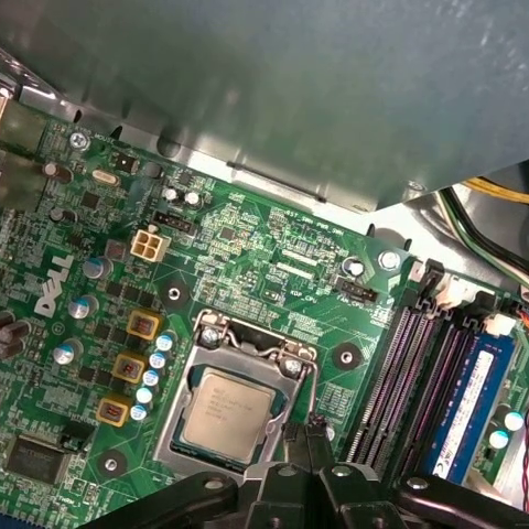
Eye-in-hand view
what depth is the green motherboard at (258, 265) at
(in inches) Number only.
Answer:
7.0
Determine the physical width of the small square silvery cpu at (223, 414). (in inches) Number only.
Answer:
1.2
